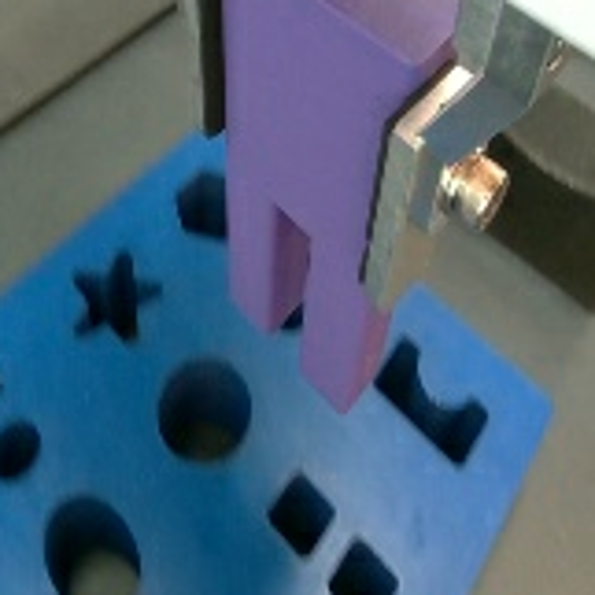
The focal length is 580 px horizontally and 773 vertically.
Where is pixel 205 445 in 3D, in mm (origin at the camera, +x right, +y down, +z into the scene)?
(-49, 59, 304)

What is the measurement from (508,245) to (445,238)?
0.04m

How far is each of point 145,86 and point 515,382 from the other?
0.31 m

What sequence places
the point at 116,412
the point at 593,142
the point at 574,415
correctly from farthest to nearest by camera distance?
the point at 593,142, the point at 574,415, the point at 116,412

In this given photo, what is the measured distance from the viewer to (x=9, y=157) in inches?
15.24

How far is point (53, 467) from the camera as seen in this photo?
0.24 m

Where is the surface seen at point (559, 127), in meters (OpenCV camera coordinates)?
(0.194, -0.095, 0.438)

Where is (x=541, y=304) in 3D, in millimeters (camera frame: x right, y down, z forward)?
(158, 4, 384)

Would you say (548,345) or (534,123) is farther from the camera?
(534,123)

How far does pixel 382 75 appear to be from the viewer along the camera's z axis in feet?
0.41

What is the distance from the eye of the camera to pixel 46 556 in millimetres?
224

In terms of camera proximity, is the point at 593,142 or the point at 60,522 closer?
the point at 60,522

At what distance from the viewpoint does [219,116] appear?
0.514ft

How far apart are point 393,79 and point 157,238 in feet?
0.68

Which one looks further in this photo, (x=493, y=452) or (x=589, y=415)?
(x=589, y=415)

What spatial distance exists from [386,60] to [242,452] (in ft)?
0.54

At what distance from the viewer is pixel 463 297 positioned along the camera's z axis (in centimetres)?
37.8

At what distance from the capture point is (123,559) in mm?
274

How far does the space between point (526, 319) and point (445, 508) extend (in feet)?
0.52

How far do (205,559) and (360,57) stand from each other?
0.542 feet

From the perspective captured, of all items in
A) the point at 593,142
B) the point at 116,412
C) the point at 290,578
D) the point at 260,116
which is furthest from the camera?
the point at 593,142

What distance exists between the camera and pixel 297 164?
0.506 feet

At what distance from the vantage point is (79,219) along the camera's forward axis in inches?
14.52
